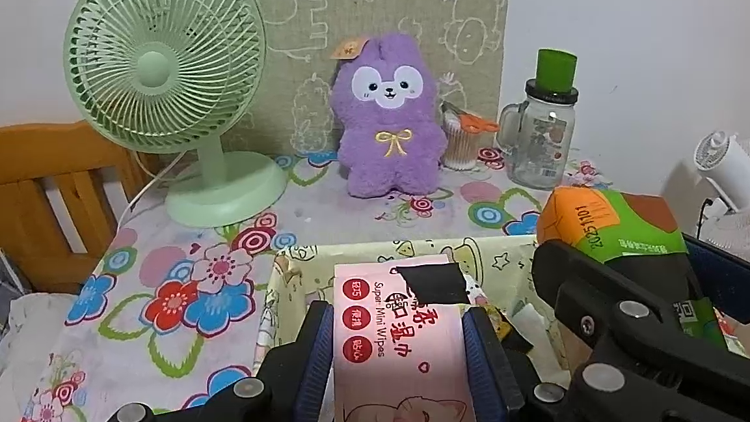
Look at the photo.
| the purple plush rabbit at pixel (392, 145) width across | 11.7 cm |
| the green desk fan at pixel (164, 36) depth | 29.2 cm |
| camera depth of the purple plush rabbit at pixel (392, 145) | 48.3 cm |
